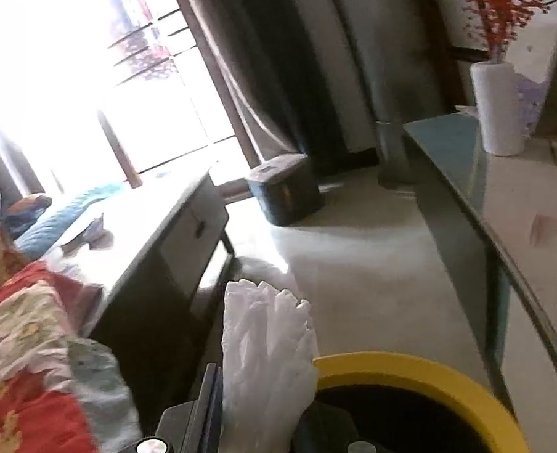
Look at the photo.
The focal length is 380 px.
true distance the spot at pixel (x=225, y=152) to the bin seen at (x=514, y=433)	229 cm
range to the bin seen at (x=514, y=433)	18 cm
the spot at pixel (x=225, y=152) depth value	233 cm
